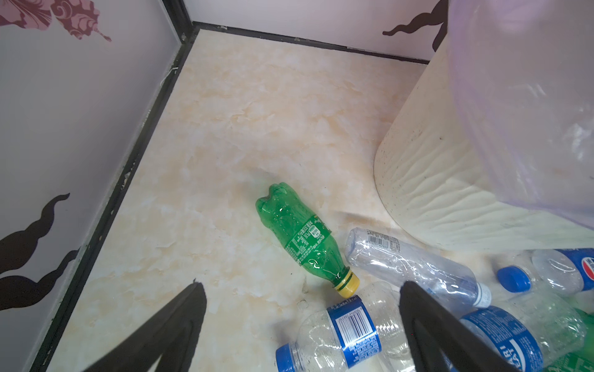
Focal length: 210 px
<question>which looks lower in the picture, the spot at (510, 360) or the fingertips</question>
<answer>the spot at (510, 360)</answer>
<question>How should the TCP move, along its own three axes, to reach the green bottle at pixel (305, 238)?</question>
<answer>right: 0.4 inches, down: 3.5 inches and forward: 5.4 inches</answer>
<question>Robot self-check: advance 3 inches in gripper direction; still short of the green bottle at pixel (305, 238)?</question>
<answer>yes</answer>
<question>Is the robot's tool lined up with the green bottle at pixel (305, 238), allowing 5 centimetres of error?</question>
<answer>no</answer>
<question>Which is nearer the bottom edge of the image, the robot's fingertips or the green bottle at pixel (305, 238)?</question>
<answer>the robot's fingertips</answer>
